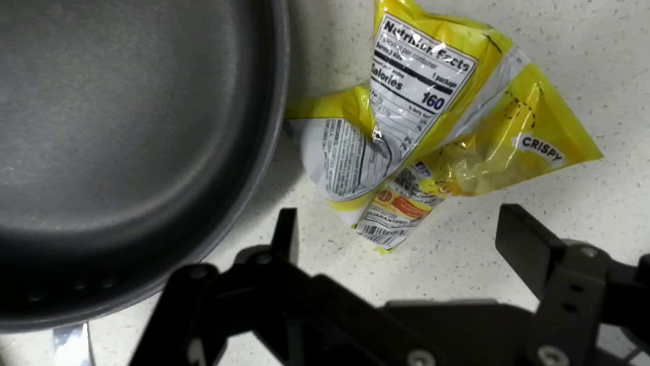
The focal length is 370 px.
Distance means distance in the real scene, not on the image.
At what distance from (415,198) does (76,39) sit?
20.5 centimetres

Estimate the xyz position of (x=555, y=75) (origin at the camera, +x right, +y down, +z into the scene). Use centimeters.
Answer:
(15.0, -6.8, 24.4)

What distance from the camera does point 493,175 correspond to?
7.12 inches

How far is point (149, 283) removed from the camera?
0.623 ft

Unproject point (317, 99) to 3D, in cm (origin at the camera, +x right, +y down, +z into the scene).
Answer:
(-0.6, -4.6, 21.6)

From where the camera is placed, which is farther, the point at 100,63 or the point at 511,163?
the point at 100,63

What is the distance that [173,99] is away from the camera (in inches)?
8.59

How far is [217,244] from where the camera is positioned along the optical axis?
0.614 ft

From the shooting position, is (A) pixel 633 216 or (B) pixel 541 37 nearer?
(B) pixel 541 37

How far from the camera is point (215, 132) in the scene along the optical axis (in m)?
0.223

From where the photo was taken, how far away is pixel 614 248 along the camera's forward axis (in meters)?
0.289

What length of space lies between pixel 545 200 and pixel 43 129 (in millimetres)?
331

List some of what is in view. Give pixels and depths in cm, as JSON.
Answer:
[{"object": "nutrition panel", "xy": [414, 82], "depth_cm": 17.1}]

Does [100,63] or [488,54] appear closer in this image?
[488,54]

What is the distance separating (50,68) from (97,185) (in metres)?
0.070

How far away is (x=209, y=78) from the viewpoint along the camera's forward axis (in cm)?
21.6

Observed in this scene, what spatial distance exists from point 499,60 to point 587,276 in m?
0.102

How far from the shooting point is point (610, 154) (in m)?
0.266
